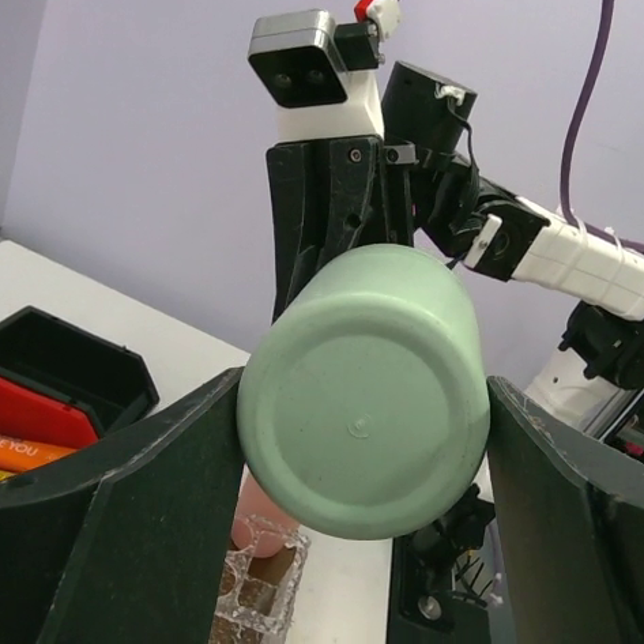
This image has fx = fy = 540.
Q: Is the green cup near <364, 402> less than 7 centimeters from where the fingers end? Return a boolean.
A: true
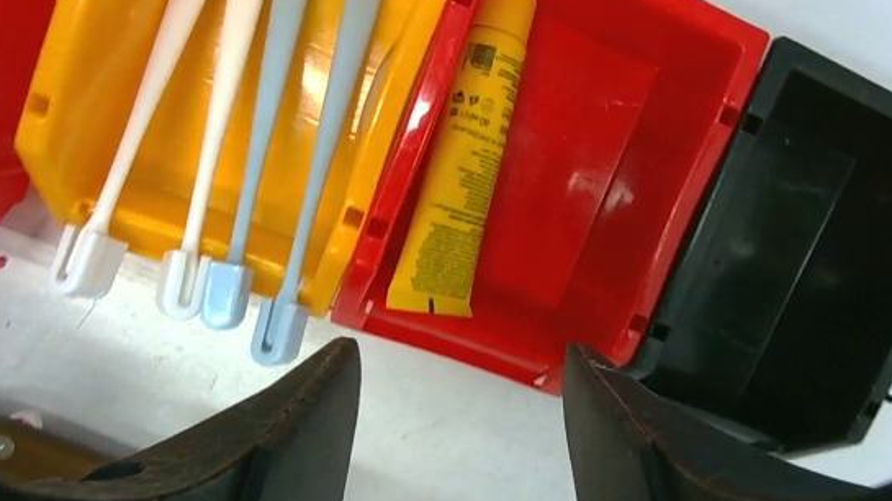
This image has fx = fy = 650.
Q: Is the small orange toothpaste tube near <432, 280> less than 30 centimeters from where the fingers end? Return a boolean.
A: true
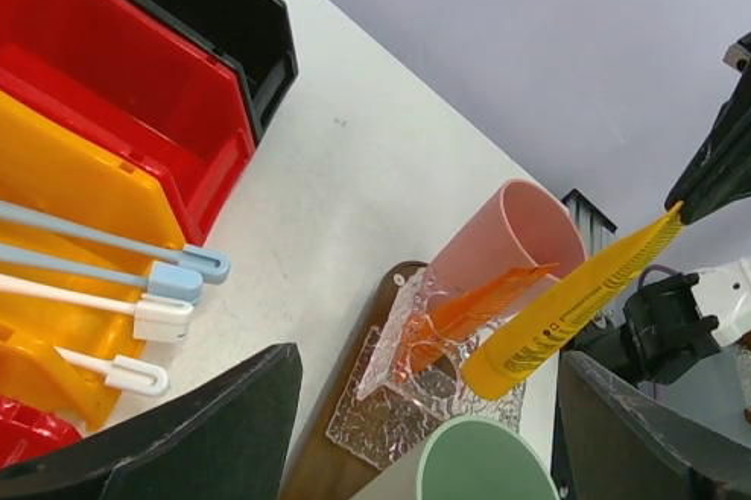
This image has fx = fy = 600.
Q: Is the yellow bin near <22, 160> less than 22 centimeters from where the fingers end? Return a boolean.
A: false
